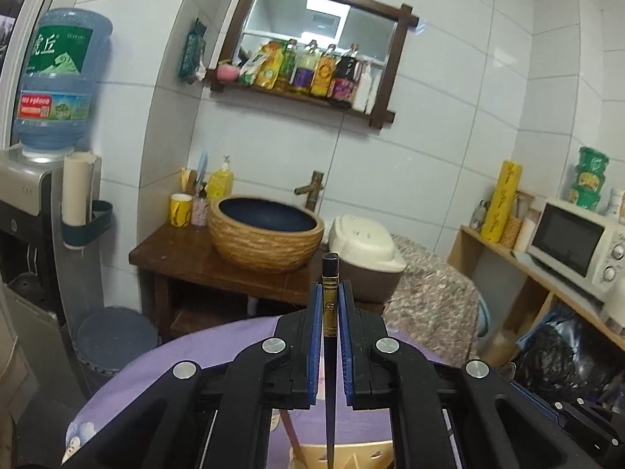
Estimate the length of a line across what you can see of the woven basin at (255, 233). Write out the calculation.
True size ~ 33.9 cm
Edge pixels: (208, 222), (316, 247)
Apparent size = sqrt((316 - 208)**2 + (247 - 222)**2) = 111 px
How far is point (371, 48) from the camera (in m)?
1.057
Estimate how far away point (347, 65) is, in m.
0.965
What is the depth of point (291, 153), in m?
1.143
